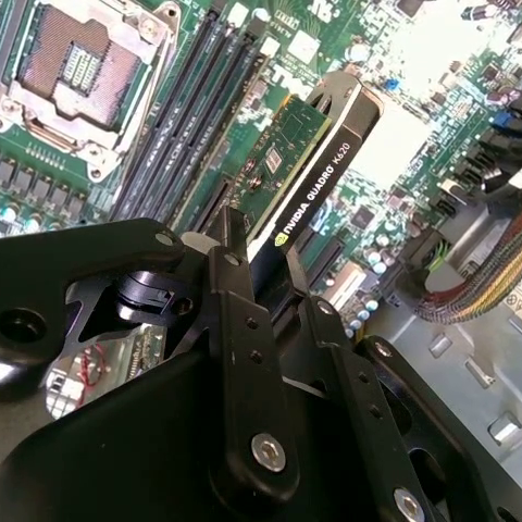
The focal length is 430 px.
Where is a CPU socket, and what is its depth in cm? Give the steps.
Position in the image: (91, 57)
Edges: (14, 41), (151, 99)
Span in pixels = √((151 − 14)² + (99 − 41)²) = 149 px
Physical span ≈ 7.2 cm
Distance from the camera = focal length × physical span ÷ span in pixels = 430 × 7.2 ÷ 149 = 20.8 cm
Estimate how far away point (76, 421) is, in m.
0.062
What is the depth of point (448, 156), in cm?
25.5
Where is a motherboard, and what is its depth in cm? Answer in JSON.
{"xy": [103, 111], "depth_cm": 22.8}
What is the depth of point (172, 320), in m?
0.115
